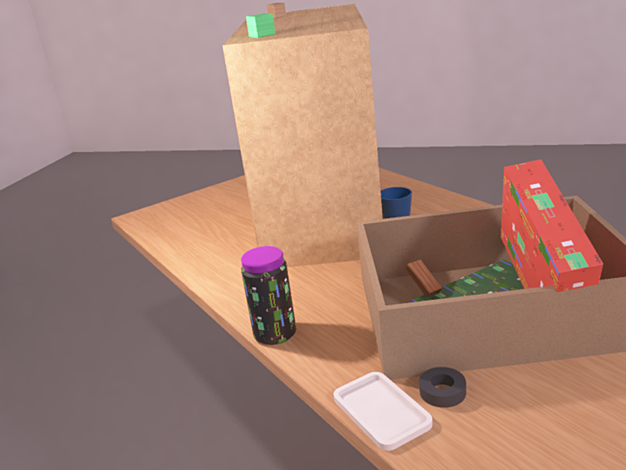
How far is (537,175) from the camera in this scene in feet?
3.171

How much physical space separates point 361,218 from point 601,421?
57.2 centimetres

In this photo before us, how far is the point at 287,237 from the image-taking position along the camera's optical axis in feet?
4.057

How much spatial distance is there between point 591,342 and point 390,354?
0.955 ft

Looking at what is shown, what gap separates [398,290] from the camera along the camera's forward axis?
3.705 feet

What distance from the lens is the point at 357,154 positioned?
116.2 centimetres

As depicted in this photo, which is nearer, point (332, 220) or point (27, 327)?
point (332, 220)

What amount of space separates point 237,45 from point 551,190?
1.873 ft

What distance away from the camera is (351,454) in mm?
1725

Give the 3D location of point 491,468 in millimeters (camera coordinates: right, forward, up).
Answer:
(212, 744, -278)

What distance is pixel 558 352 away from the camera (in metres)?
0.903

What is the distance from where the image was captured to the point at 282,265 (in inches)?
38.74

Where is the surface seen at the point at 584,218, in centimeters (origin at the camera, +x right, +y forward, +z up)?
(47.0, 108.4, 2.8)

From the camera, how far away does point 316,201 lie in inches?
47.36

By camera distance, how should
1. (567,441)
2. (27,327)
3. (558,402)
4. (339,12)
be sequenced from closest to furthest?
(567,441)
(558,402)
(339,12)
(27,327)

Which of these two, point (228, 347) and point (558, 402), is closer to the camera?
point (558, 402)

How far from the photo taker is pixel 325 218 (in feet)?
3.995

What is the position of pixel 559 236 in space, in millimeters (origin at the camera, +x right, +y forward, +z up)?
(344, 873, -3)

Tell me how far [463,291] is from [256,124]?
0.472 m

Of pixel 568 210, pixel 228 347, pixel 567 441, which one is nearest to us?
pixel 567 441

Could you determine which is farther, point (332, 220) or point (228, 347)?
point (228, 347)

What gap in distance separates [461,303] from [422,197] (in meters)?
0.673

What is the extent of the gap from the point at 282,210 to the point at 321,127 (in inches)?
7.12
